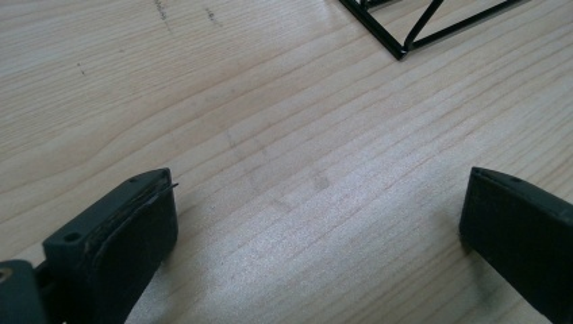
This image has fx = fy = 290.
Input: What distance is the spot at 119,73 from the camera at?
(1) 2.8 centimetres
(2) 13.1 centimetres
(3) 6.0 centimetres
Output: 2
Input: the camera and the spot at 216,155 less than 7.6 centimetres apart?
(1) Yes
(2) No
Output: 2
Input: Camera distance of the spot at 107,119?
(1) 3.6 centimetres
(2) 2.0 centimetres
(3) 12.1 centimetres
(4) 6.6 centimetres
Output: 3
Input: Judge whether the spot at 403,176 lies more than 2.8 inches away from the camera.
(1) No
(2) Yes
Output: 2
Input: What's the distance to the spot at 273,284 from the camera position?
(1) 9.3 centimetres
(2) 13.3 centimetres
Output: 1
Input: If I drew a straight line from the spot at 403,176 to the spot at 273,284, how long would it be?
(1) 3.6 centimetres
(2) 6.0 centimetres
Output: 2
